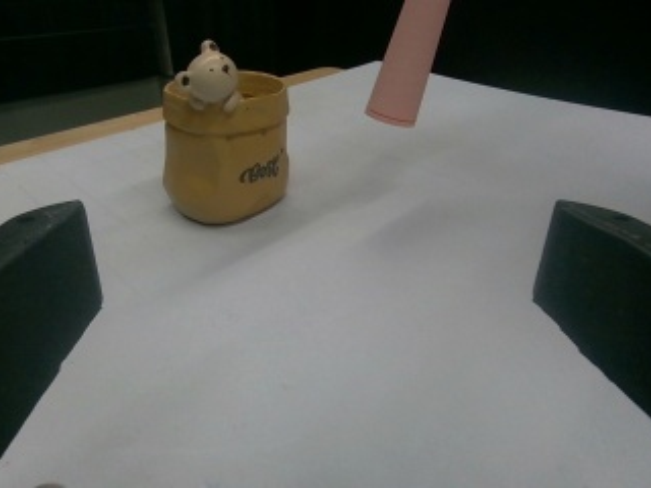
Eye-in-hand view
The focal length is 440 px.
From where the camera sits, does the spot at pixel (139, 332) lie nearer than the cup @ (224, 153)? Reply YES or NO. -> YES
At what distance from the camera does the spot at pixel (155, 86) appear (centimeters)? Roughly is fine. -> It's 176 centimeters away.
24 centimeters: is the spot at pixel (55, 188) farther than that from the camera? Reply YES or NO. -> YES
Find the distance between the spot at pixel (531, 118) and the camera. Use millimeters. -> Close to 488 millimeters.
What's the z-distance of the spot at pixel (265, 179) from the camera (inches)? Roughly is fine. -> The depth is 11 inches.
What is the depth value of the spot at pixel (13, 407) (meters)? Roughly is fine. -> About 0.06 meters from the camera.
